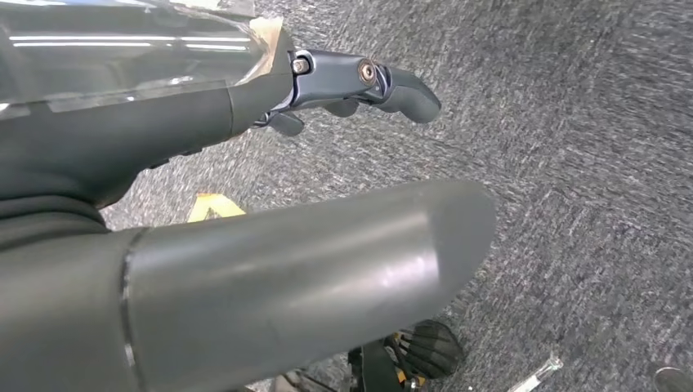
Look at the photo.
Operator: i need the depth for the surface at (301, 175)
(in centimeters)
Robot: 32.4 cm
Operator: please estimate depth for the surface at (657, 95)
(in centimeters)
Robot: 23.9 cm
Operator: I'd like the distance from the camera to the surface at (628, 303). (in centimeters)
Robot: 23.9 cm
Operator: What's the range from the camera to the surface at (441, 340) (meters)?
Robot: 0.273 m
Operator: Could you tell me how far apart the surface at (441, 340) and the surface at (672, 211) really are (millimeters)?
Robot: 182 mm
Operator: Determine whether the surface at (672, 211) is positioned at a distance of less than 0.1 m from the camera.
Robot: no
